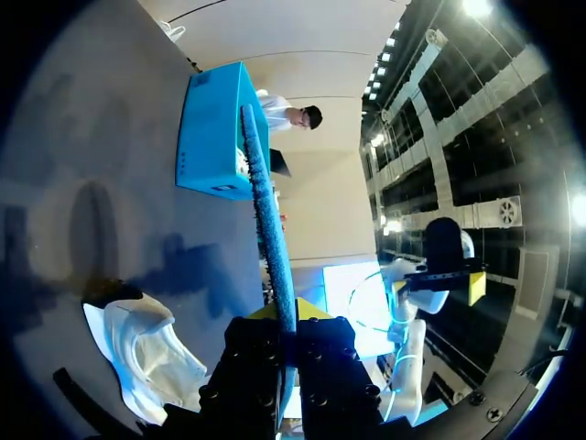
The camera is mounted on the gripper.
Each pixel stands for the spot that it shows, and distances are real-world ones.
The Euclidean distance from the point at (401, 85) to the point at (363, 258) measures 4.82 m.
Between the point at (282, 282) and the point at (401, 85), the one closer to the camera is the point at (282, 282).
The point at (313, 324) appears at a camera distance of 0.08 m.
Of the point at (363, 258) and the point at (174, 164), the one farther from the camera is the point at (363, 258).
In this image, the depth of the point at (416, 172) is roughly 4.11 m.
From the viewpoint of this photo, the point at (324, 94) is 1.97 m away.
